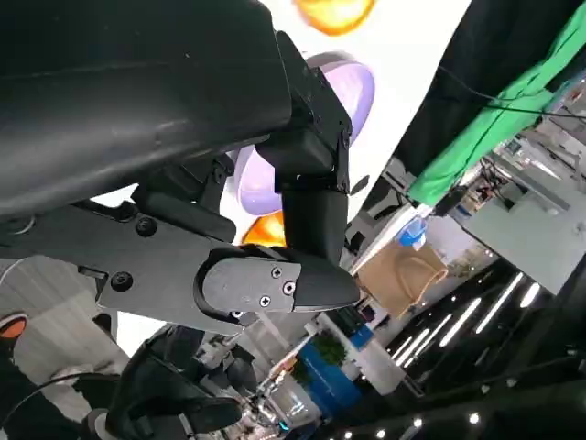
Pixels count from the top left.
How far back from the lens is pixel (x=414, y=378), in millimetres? It's 4687 millimetres away.
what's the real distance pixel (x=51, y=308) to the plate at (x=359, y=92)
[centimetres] They're about 148.7 centimetres apart.
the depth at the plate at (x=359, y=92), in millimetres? About 382 millimetres from the camera.
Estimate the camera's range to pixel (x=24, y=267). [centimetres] Estimated at 113.6 centimetres.
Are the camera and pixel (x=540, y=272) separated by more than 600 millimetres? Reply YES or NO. YES
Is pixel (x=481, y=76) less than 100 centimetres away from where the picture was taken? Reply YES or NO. YES
